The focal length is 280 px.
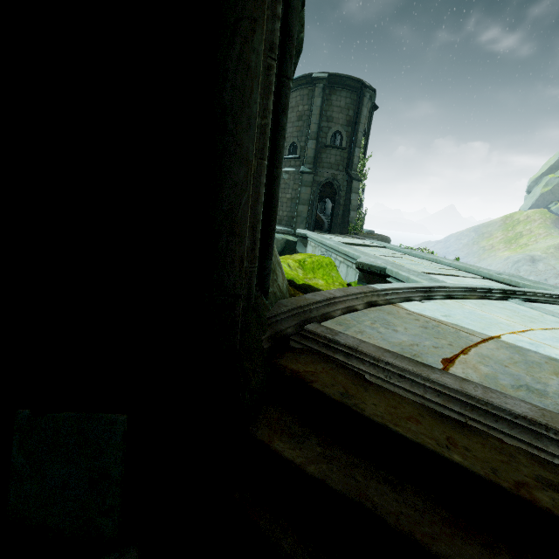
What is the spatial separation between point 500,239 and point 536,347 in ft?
220

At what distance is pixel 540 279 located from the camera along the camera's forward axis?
123ft

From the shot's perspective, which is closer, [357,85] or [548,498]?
[548,498]

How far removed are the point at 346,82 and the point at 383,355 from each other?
2031 centimetres

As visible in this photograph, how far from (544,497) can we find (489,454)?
0.27 metres

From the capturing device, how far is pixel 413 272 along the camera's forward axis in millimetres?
6418

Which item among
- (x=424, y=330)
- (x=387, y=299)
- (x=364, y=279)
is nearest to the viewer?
(x=424, y=330)

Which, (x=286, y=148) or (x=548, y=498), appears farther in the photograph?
(x=286, y=148)

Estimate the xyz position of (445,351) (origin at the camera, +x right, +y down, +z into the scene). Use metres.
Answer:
(1.66, 0.72, 2.80)

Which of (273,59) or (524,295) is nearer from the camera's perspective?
(273,59)

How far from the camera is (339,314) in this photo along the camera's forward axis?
3441mm

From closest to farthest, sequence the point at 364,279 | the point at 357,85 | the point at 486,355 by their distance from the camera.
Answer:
the point at 486,355 < the point at 364,279 < the point at 357,85

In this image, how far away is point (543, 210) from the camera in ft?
181

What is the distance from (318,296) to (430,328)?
1398mm

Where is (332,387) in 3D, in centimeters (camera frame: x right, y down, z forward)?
(41, 84, 218)

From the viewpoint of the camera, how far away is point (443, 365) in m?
2.51

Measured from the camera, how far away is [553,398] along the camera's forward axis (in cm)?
218

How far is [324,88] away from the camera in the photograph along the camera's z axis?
695 inches

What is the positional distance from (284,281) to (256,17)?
2.67 m

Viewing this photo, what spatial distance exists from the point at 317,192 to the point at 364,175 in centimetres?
474

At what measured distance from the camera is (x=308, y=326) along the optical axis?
2949 mm

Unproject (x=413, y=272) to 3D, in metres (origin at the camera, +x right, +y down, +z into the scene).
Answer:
(3.08, -0.15, 6.42)

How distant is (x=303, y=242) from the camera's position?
53.7 ft
